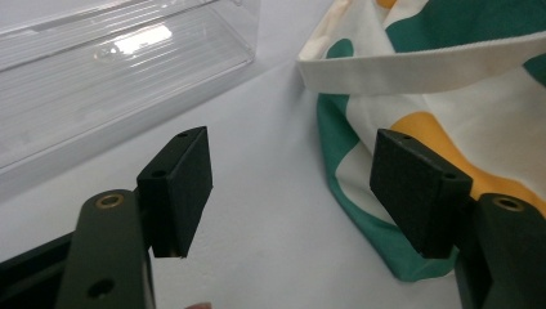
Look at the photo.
### Tell me how far into the scene the surface at (301, 241) sits, measured from the camera. In mm, please. Number only.
202

### Estimate depth: the surface at (488, 57). In mm, please. Number only.
140

### How far is the surface at (219, 81) from where the picture was taken? In mm, please. Number only.
269

